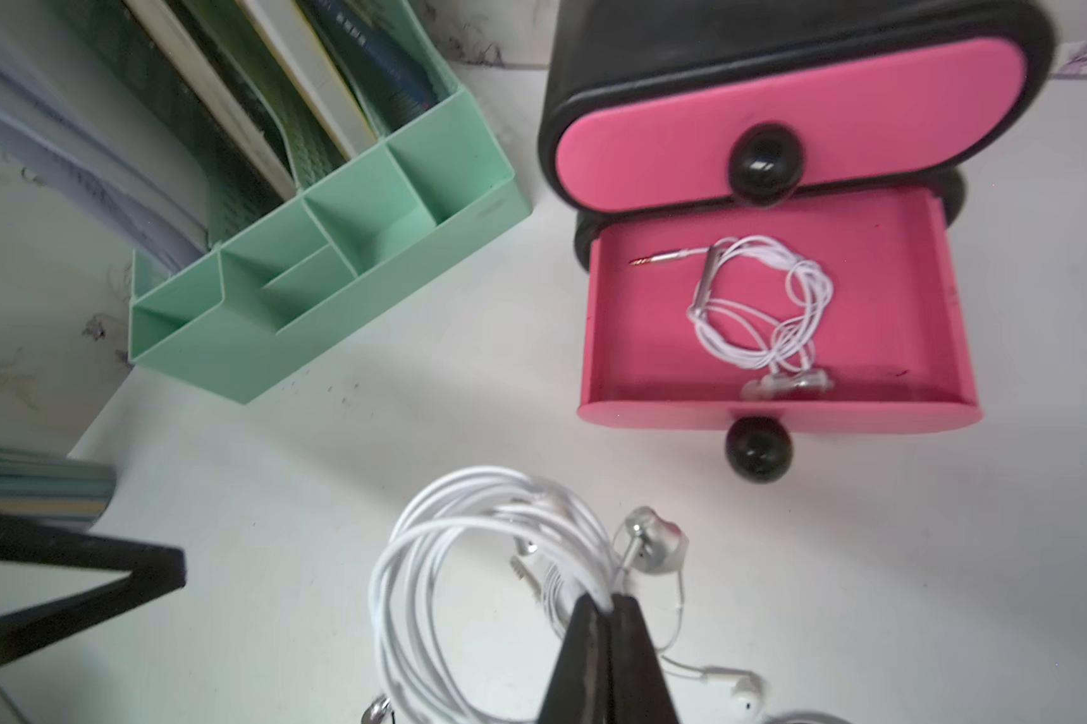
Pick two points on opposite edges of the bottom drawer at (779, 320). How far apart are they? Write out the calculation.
Actual span ≈ 17.0 cm
Opposite edges: (586, 337), (958, 305)
Span in the image = √((958 − 586)² + (337 − 305)²) = 373 px
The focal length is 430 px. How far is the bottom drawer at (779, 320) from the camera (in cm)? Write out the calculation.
Depth = focal length × actual span / span in the image = 430 × 17.0 / 373 = 19.6 cm
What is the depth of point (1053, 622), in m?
0.214
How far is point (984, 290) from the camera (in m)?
0.288
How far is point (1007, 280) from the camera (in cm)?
28.7
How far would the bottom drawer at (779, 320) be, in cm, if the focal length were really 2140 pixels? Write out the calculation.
Depth = focal length × actual span / span in the image = 2140 × 17.0 / 373 = 97.5 cm
